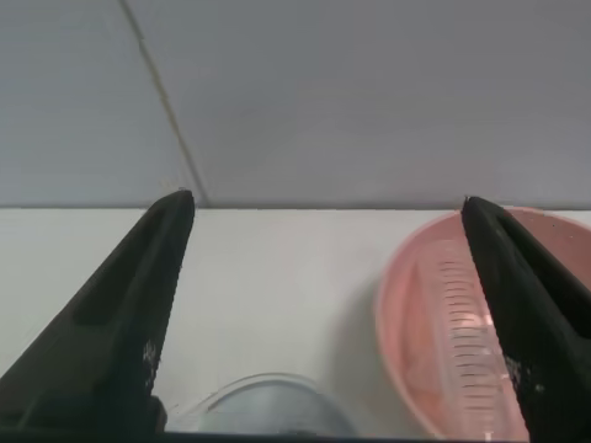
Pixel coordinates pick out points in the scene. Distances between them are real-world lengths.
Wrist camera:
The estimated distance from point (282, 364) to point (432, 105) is 19.7 cm.
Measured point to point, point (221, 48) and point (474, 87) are 15.7 cm apart.
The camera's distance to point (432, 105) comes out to 26.0 cm.
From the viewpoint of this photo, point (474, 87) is 24.8 cm away.
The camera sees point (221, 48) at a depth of 24.1 cm.
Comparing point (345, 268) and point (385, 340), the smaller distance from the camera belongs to point (385, 340).
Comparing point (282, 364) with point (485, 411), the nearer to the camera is point (485, 411).
